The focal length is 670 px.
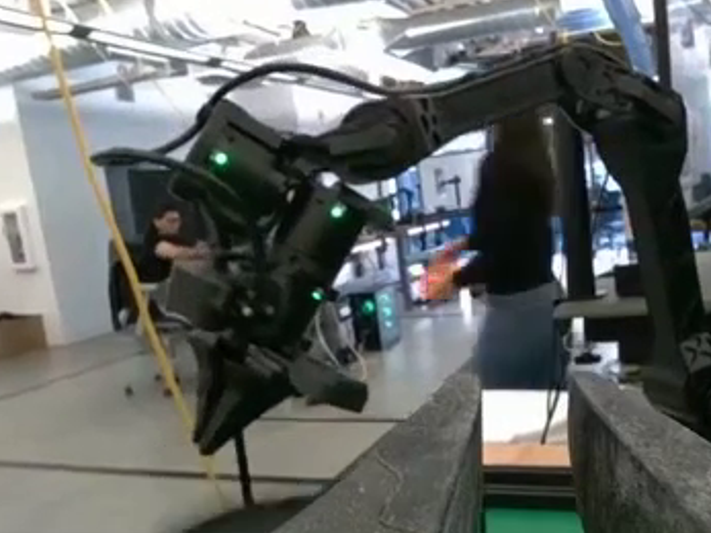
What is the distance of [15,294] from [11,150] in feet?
4.061

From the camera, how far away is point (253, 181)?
47.5cm

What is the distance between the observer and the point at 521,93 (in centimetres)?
52.0

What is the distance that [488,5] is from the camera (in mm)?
5076

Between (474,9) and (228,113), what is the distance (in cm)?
510.5

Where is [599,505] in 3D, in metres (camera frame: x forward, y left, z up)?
(0.082, -0.032, -0.031)

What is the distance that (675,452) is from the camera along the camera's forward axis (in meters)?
0.070

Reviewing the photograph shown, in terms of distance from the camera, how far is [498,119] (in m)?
0.521

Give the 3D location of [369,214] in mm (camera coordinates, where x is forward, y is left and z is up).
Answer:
(493, -12, 38)

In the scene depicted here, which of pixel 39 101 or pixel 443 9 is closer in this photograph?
pixel 443 9

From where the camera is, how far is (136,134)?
6064 millimetres

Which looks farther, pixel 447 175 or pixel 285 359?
pixel 447 175

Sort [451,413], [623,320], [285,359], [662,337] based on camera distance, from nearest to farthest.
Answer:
1. [451,413]
2. [285,359]
3. [662,337]
4. [623,320]

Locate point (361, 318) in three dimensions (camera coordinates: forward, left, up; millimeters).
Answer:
(5033, -65, -394)

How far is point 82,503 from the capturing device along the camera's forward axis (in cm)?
312.4

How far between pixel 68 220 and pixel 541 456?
20.606 feet

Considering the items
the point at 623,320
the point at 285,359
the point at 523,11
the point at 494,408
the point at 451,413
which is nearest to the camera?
the point at 451,413

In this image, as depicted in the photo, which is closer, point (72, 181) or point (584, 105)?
point (584, 105)

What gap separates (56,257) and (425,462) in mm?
6752

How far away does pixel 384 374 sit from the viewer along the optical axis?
4.396 m

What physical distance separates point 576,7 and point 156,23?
2.969 meters

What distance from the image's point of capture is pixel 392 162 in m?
0.482
